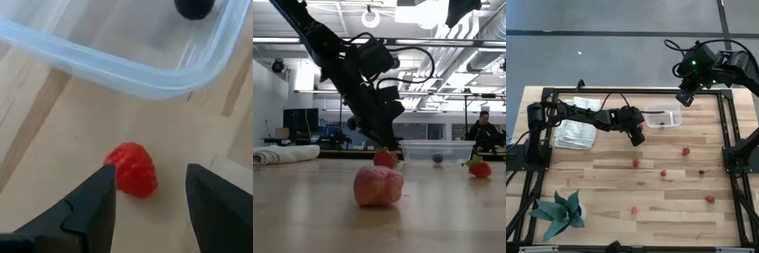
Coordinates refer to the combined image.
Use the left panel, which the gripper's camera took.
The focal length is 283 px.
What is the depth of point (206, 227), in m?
0.086
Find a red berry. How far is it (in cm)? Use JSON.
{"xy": [132, 170], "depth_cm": 12.9}
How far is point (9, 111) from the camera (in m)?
0.156
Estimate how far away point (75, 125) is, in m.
0.152
